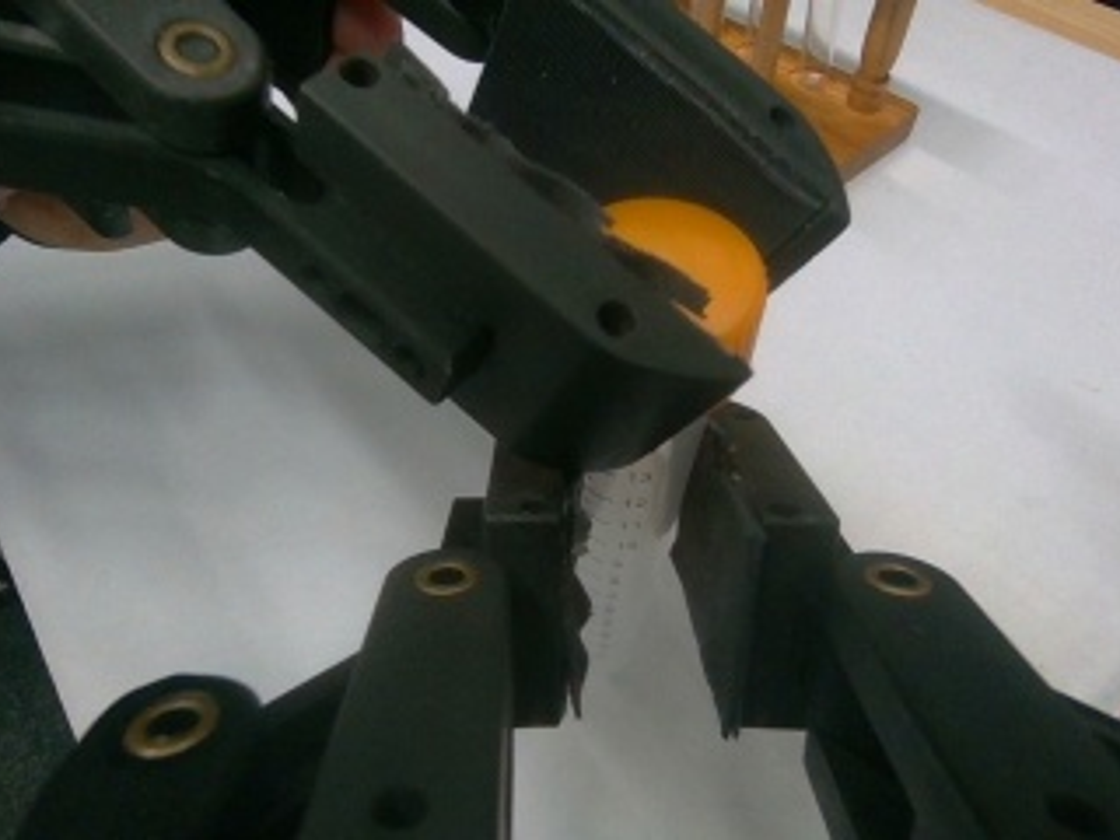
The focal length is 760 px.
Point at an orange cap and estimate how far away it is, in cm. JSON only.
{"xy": [670, 229], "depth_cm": 6.6}
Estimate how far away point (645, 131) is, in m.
0.065
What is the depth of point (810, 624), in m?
0.096
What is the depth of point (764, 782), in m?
0.178
